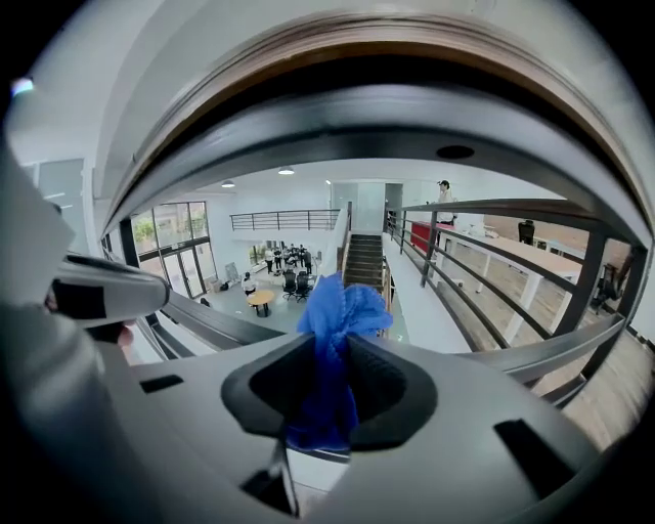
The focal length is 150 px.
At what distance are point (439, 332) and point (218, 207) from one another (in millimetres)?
9251

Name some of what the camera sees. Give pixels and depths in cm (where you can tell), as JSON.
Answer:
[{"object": "handrail", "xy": [409, 61]}, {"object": "cloth", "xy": [337, 313], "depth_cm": 10.2}]

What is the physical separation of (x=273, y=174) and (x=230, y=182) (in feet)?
6.169

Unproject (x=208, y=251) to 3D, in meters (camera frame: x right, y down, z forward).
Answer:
(-6.062, -0.330, 6.618)

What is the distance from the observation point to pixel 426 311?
1216mm

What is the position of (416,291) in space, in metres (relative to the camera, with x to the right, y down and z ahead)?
(0.990, 0.380, 1.602)

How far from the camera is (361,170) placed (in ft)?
17.675

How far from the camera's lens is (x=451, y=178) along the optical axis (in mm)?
4421

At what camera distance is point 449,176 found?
14.512ft

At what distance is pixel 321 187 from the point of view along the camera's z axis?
6185 millimetres

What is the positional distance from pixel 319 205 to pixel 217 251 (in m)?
5.759

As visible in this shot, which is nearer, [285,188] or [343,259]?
[343,259]

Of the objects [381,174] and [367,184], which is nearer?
[381,174]

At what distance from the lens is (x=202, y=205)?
6.026 m

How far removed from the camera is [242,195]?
23.551 ft

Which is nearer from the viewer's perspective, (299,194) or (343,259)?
(343,259)

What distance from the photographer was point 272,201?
270.33 inches

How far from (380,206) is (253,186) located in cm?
636.6
